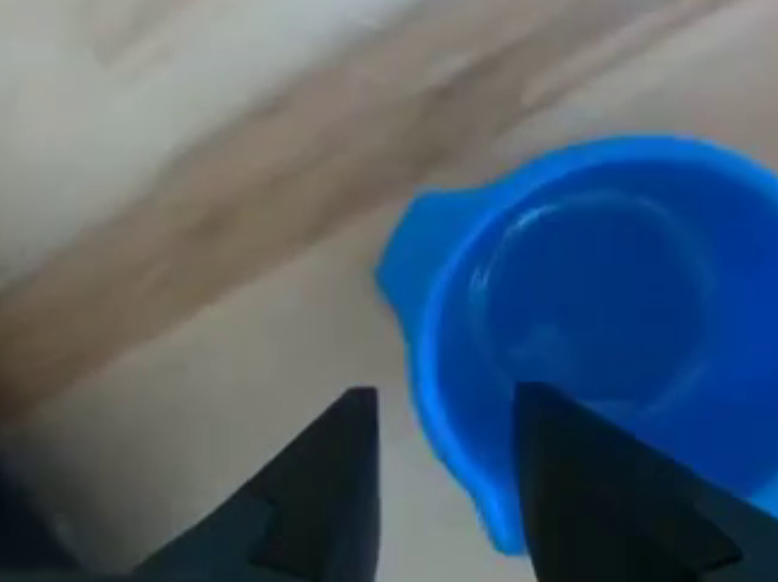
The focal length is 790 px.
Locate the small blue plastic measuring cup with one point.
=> (x=653, y=363)
